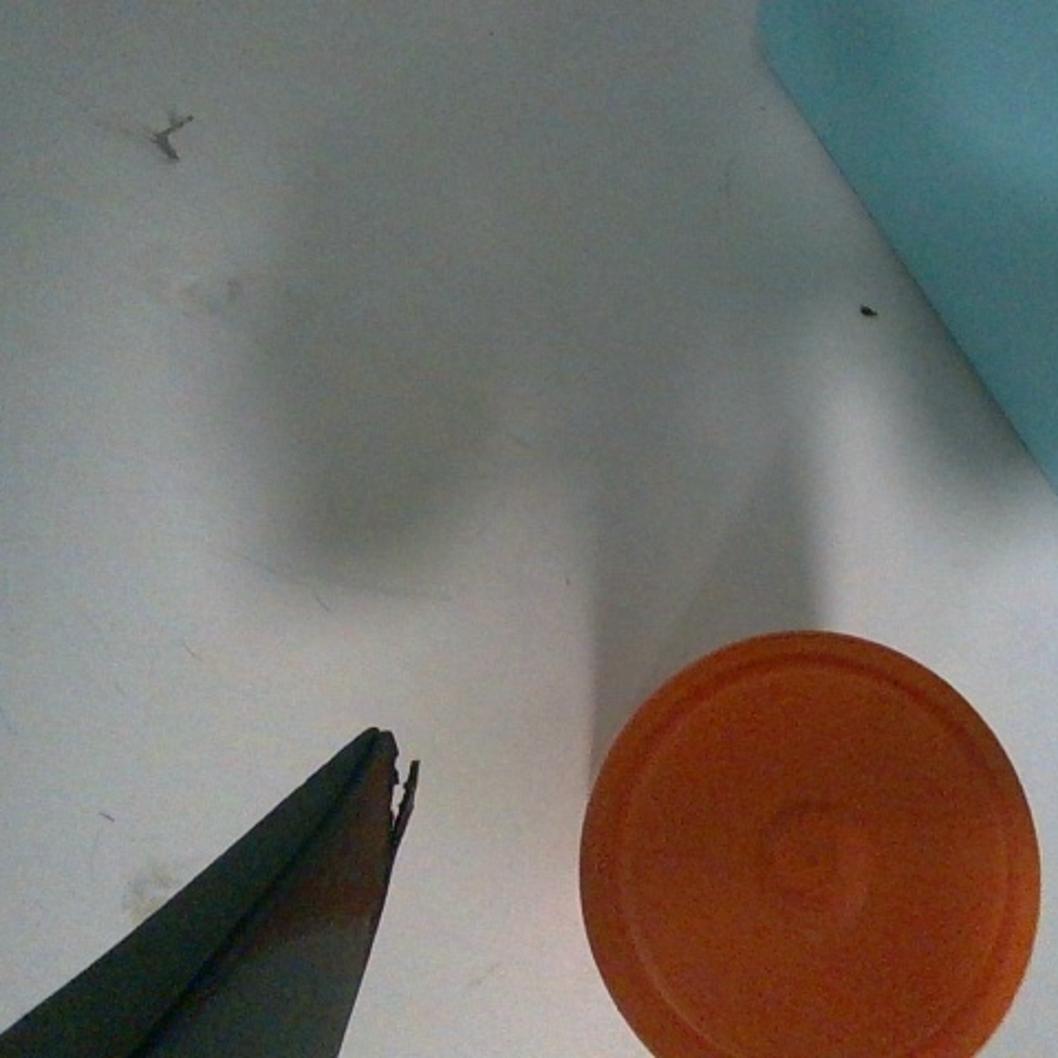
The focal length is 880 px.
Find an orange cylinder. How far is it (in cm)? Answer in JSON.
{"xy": [810, 843], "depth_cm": 8.5}
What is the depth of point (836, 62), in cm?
16.9
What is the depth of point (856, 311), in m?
0.18
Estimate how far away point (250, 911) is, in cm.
7.1
